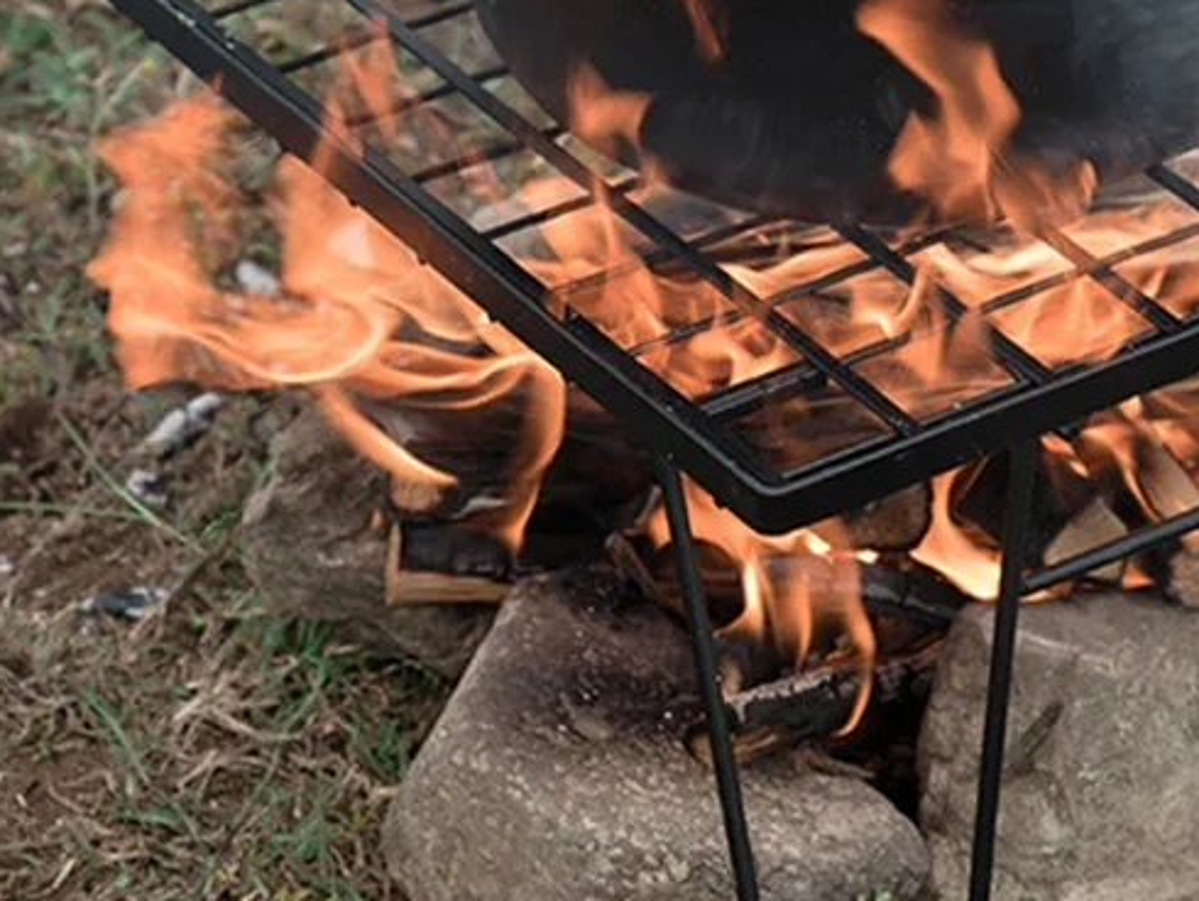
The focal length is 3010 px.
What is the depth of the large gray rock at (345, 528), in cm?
294.3
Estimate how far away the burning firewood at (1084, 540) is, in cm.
277.3
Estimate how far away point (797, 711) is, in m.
2.654
